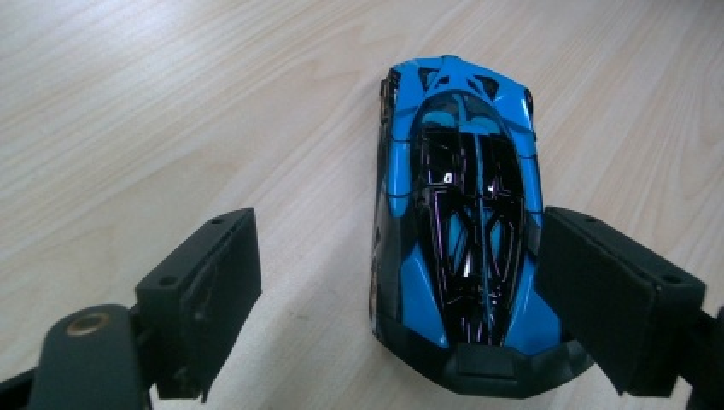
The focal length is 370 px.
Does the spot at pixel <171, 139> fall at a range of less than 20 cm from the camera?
Yep.
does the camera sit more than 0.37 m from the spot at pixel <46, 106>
Nope.
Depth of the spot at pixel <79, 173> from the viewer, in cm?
The camera is 15.3 cm from the spot at pixel <79, 173>.
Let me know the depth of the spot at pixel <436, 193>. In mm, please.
It's roughly 132 mm from the lens.
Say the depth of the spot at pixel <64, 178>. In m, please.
The camera is 0.151 m from the spot at pixel <64, 178>.
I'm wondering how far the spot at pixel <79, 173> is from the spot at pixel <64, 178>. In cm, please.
Around 0.6 cm.
